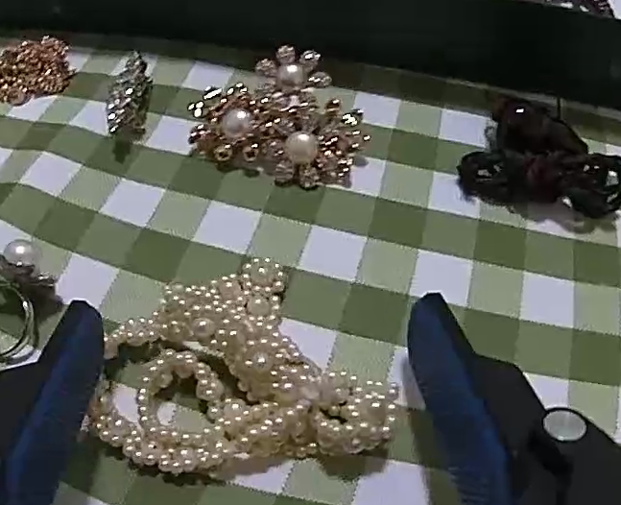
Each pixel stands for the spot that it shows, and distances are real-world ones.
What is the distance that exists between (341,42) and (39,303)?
12.7 centimetres

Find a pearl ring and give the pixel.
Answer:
[13, 284]

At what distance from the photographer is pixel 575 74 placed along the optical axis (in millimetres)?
177

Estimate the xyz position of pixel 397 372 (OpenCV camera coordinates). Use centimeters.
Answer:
(2.0, 2.8, 13.3)

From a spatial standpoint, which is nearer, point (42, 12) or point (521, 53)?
point (521, 53)

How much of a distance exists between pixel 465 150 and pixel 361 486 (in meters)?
0.10

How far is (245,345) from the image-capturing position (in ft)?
0.41

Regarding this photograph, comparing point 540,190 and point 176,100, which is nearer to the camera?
point 540,190

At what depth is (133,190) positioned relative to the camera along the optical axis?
0.534 feet

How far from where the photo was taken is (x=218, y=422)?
0.12 meters

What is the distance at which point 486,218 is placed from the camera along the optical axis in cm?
15.9

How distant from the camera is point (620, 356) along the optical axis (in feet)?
0.44

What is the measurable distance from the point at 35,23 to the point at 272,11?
0.11 m

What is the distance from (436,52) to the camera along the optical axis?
0.18m

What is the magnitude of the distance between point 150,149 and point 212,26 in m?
0.06

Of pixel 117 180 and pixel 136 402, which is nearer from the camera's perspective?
pixel 136 402

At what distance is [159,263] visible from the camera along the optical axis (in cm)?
14.8

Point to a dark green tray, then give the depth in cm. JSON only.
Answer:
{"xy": [274, 4], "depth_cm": 18.2}

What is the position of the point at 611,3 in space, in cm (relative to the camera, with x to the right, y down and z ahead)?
(14.2, -10.7, 22.7)

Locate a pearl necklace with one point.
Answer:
(245, 375)
